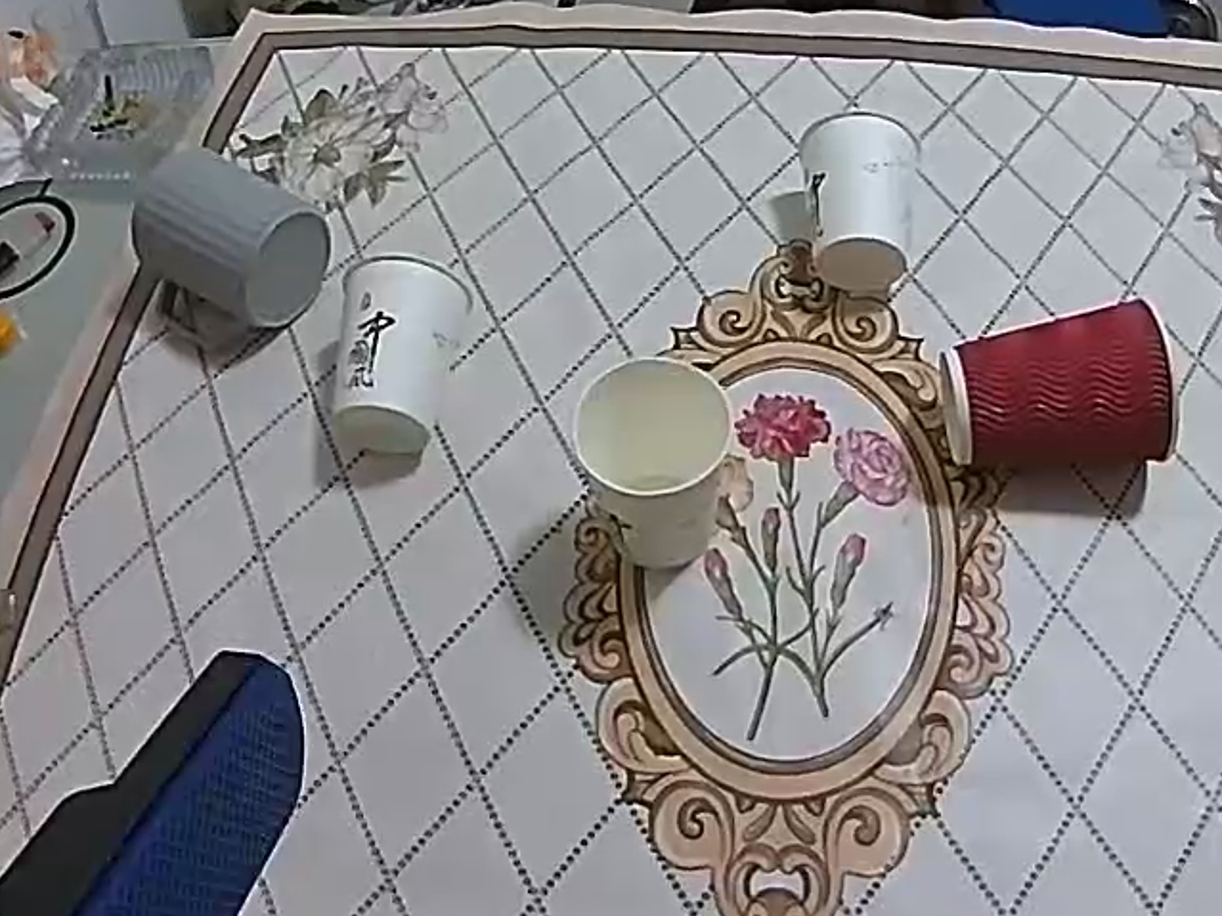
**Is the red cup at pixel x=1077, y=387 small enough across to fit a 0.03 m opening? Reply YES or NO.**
NO

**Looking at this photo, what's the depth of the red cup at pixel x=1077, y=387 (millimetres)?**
572 mm

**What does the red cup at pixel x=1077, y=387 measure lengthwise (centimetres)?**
11.6 cm

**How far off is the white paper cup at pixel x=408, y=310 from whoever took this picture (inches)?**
23.6 in

